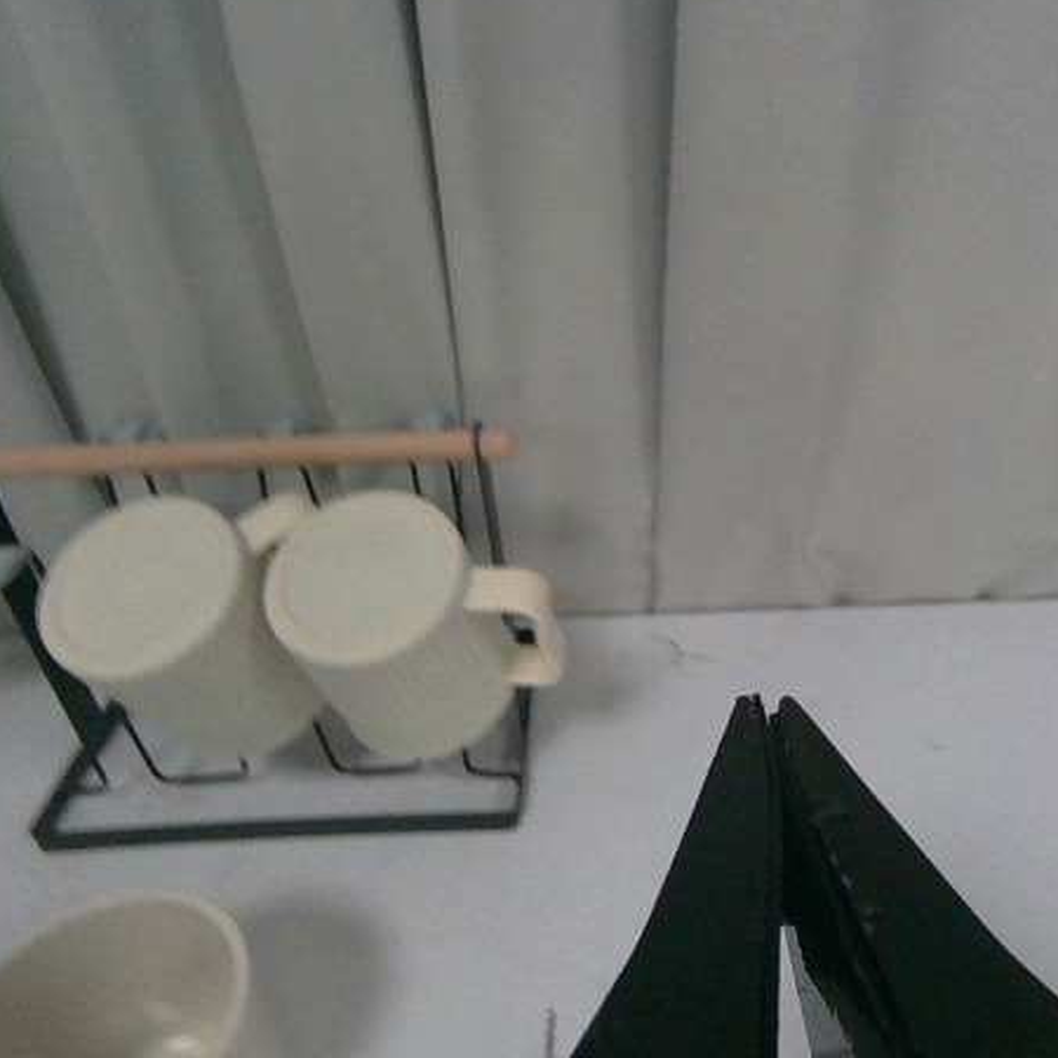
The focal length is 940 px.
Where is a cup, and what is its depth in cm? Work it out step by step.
Position in the image: (382, 605)
Edges: (315, 686), (471, 566)
Size in pixels = sqrt((471 - 315)**2 + (686 - 566)**2) = 197 px
Actual size ~ 7.4 cm
Distance = focal length * actual size / size in pixels = 940 * 7.4 / 197 = 35.3 cm
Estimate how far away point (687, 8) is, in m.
0.350
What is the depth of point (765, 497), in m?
0.501
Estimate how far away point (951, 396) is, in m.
0.465
